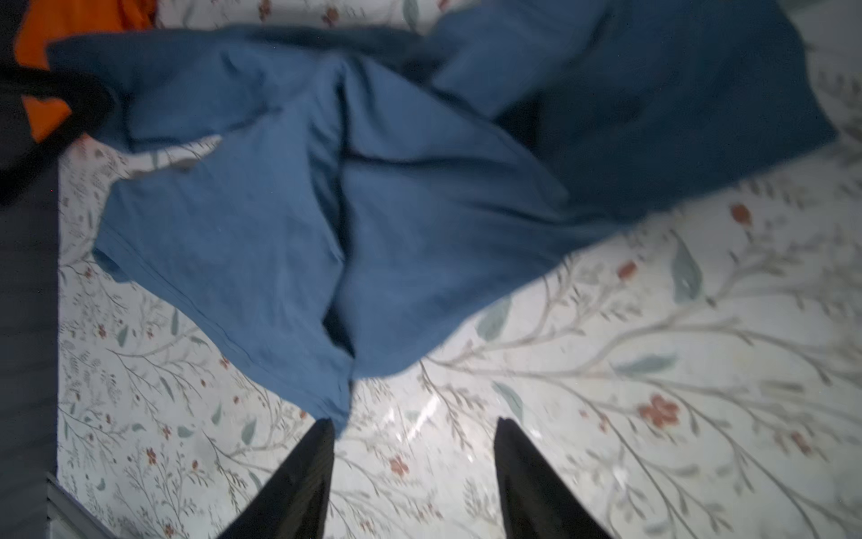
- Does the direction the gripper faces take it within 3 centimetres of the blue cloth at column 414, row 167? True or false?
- False
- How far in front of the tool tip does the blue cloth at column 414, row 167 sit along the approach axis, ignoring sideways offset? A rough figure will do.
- 0.08 metres
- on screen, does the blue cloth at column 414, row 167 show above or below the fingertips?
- Above
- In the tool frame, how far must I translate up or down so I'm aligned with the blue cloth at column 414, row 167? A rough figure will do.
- 0.06 metres up
